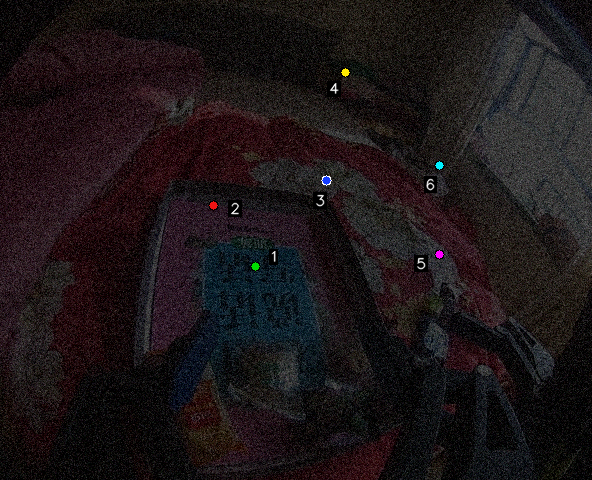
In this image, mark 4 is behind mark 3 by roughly 94.6 cm.
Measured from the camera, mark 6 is 150.5 cm away.
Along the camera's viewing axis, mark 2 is 28.2 cm out.
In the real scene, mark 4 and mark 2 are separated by 170.6 cm, point to point.
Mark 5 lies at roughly 38.7 cm from the camera.
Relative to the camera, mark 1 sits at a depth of 24.9 cm.
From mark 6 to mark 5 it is 154.2 cm.
